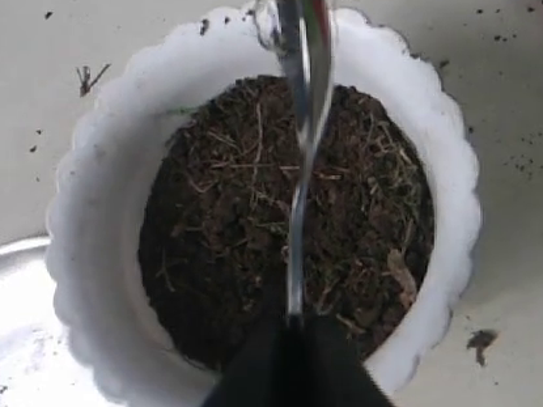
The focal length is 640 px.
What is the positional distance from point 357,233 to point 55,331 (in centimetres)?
15.5

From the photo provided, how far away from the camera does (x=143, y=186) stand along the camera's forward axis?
0.22 meters

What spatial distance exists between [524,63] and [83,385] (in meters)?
0.22

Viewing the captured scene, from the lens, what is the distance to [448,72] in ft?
0.84

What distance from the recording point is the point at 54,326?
0.28 m

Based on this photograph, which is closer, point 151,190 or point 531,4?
point 151,190

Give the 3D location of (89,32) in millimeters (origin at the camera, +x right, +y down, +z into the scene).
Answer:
(-90, -85, 322)

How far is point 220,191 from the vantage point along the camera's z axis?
0.21 metres

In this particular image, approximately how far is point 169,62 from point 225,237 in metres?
0.06

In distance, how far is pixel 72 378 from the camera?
272 millimetres

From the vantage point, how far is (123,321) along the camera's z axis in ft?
0.64

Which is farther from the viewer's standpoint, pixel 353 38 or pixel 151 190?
pixel 151 190

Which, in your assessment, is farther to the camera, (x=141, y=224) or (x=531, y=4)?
(x=531, y=4)

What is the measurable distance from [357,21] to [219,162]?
0.07 m

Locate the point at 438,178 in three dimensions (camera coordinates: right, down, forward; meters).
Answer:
(0.045, -0.007, 0.172)

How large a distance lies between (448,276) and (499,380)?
8.7cm

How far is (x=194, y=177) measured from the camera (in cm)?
21.7

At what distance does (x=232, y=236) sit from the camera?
0.21 meters

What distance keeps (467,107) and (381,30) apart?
84 mm

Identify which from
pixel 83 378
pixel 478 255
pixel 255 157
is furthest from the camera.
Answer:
pixel 83 378

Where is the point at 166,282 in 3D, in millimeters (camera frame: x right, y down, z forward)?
(-34, 25, 208)

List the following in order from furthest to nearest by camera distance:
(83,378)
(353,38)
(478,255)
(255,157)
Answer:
1. (83,378)
2. (478,255)
3. (255,157)
4. (353,38)

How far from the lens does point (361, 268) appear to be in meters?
0.19
